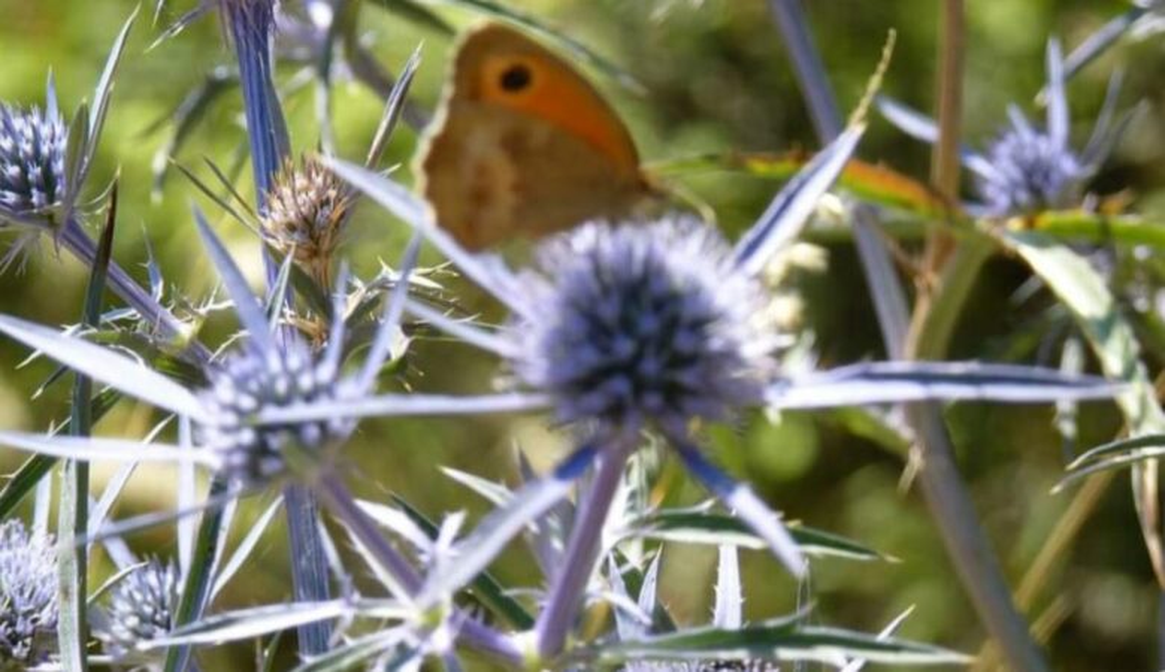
Width-wise, the silvery blue stem at 583,550 comes in at 0.2 centimetres.
